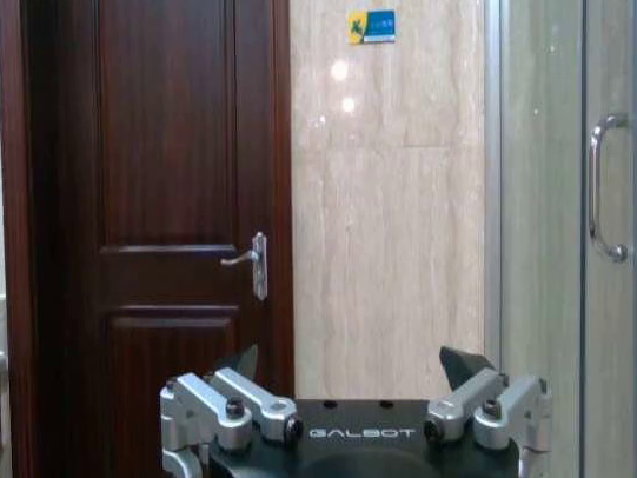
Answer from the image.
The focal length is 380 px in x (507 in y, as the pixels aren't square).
### What's the z-distance of the surface at (173, 25) from the camera? Use a full sentence.
The z-distance from the camera to the surface at (173, 25) is 114.3 cm.

### Need depth of the surface at (158, 78) from the camera. Use a full sentence.
Seen from the camera, the surface at (158, 78) lies at a depth of 115.4 cm.

### Is the surface at (339, 196) more in the foreground than the surface at (604, 47)? (Y/N)
N

### Guess how far the surface at (238, 263) is from the lens. Use a full sentence.
By my estimate, the surface at (238, 263) is 113.2 cm from the camera.

### Between the surface at (173, 25) and the surface at (345, 239), how far is it? Use a full sentence.
Measured point to point, the surface at (345, 239) and the surface at (173, 25) are 71.2 cm apart.

### Checking: how far is the surface at (363, 192) from my camera right now? Use a full sentence.
The surface at (363, 192) appears at a camera distance of 99.3 cm.

### What distance is the surface at (345, 239) from the camera at? Use a full sentence.
Relative to the camera, the surface at (345, 239) sits at a depth of 100.1 cm.

### What is the distance between the surface at (158, 78) and the surface at (363, 192), measured point to point? Use a full sentence.
The actual distance between the surface at (158, 78) and the surface at (363, 192) is close to 67.7 cm.

